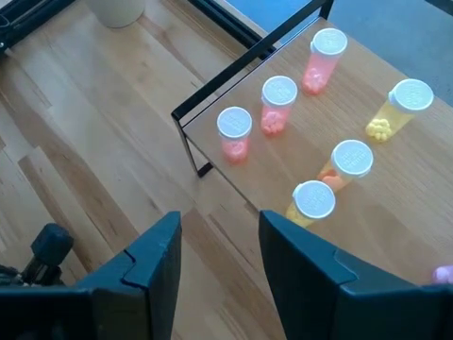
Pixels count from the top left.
If you read the image row by row starting at the bottom edge, which of the yellow bottle located at (x=409, y=102) or the white cap located at (x=312, y=195) comes up first? the white cap
Sweeping your eyes across this photo in one direction, from which side, left or right, should you start so that the white cap located at (x=312, y=195) is seen before the yellow bottle located at (x=409, y=102)? left
Suppose the white cap located at (x=312, y=195) gets flicked horizontally so it leaves the picture as soon as possible. Does it go left or right? right
Cropping in from just one edge, from which edge, bottom or top, would the yellow bottle located at (x=409, y=102) survive longer than the white cap located at (x=312, y=195)? bottom
